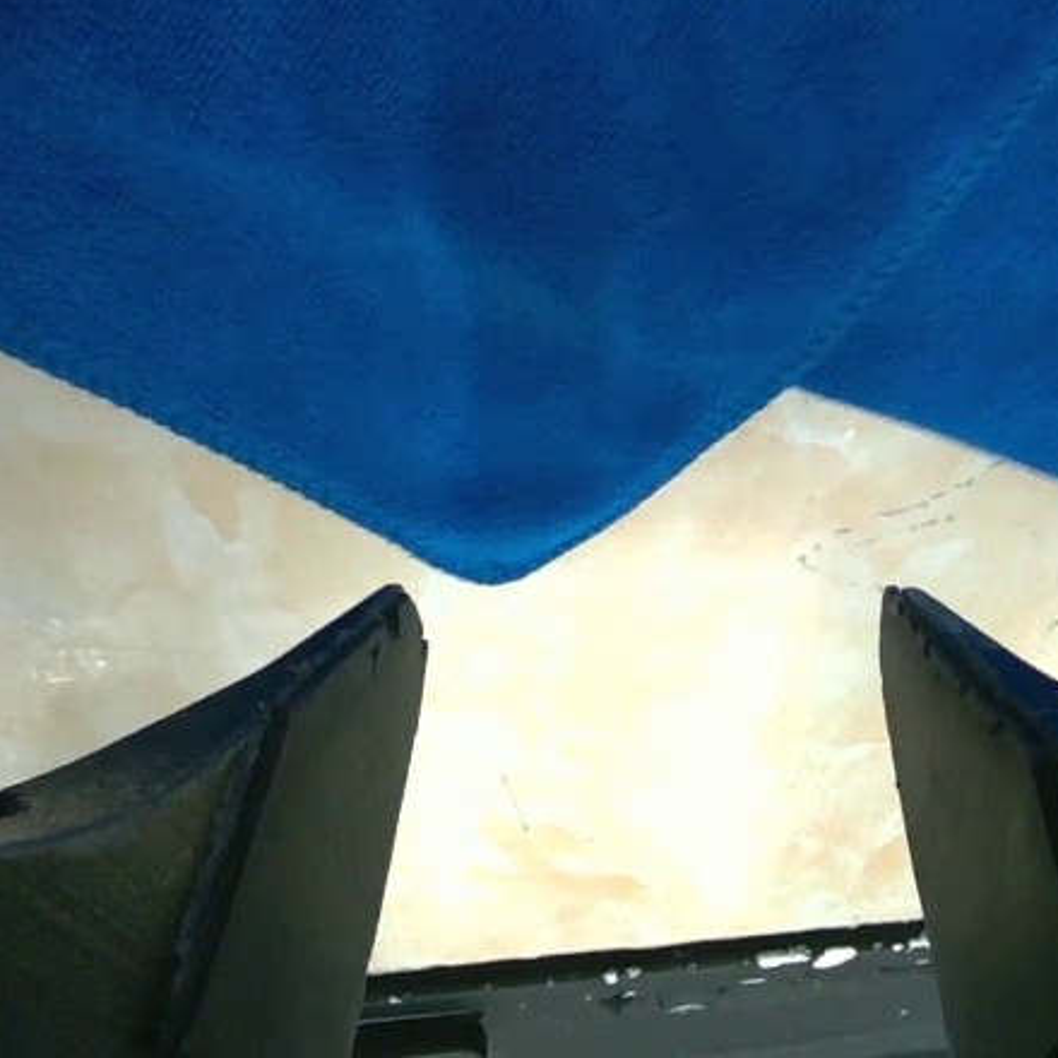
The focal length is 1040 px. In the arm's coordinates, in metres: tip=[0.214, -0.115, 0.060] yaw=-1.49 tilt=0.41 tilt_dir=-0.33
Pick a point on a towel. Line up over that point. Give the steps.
Towel: at (438, 191)
Where the gripper would land: (604, 460)
Gap right in the picture: about -0.025 m
Gap up in the picture: about 0.050 m
Picture right, in the arm's axes = (cos(yaw), sin(yaw)) = (cos(-1.49), sin(-1.49)) = (0.081, -0.997)
Picture up, in the arm's axes = (-sin(yaw), cos(yaw)) = (0.997, 0.081)
Move = gap right * picture right + gap up * picture up = -0.025 * (0.081, -0.997) + 0.050 * (0.997, 0.081) = (0.048, 0.029) m
Goal = tip + move = (0.214, -0.115) + (0.048, 0.029) = (0.262, -0.086) m
Distance to move = sqrt(0.048^2 + 0.029^2) = 0.056 m
Lined up already (within 0.02 m)? 0.056 >= 0.02, so no
